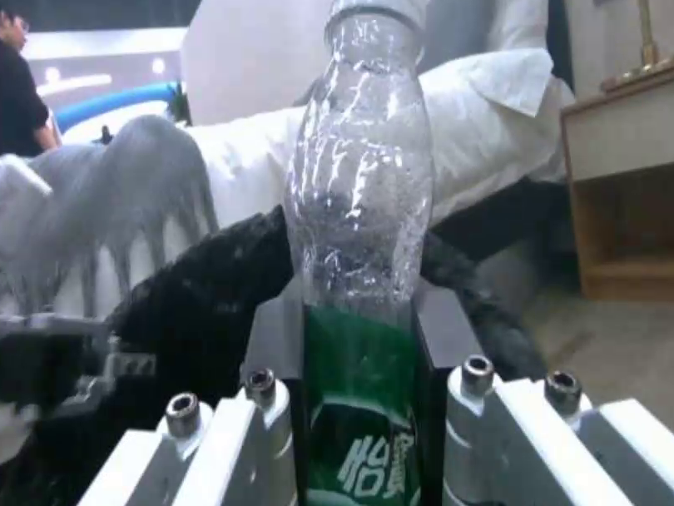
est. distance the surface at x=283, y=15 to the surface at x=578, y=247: 85.1 in
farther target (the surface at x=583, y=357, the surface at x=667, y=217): The surface at x=667, y=217
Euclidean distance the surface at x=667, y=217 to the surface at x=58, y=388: 63.4 in
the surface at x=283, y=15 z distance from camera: 106.2 in
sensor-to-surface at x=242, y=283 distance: 10.3 in
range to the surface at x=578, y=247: 48.9 in
